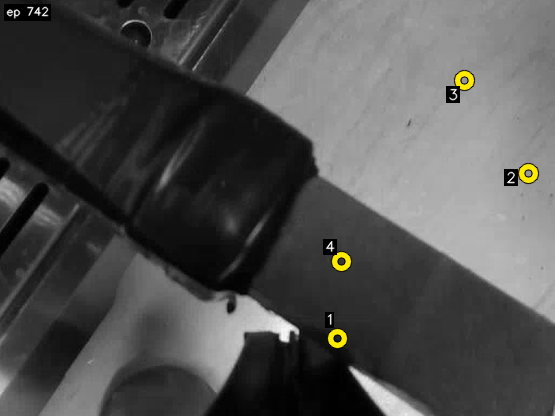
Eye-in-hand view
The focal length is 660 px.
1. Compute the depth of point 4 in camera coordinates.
roughly 4 in
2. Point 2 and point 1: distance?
roughly 10 in
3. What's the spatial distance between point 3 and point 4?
roughly 10 in
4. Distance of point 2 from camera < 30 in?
yep
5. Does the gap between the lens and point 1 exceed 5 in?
nope
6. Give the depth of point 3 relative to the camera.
roughly 13 in
